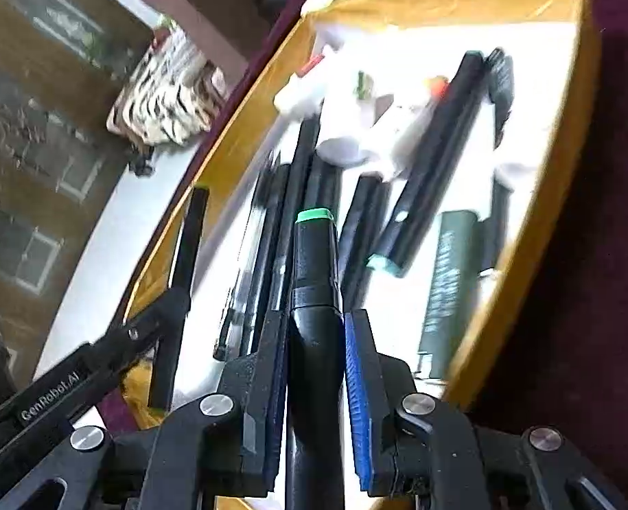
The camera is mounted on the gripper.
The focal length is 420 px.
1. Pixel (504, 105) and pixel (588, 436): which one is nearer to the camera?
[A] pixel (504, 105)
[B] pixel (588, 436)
B
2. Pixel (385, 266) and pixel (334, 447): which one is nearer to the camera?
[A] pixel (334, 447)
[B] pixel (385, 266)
A
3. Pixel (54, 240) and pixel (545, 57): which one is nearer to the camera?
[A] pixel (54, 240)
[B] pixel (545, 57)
B
